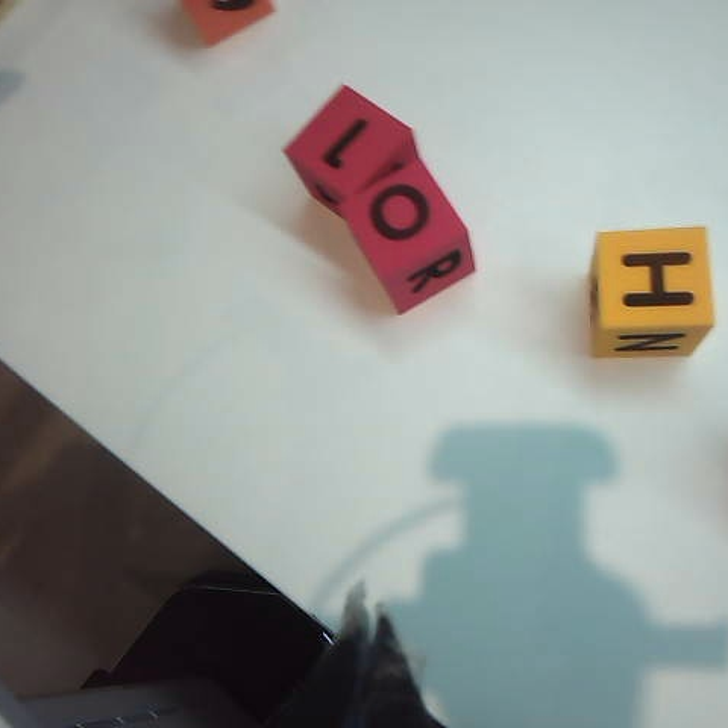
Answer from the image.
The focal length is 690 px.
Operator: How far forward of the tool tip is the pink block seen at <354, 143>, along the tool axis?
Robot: about 306mm
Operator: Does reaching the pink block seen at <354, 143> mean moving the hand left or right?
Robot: left
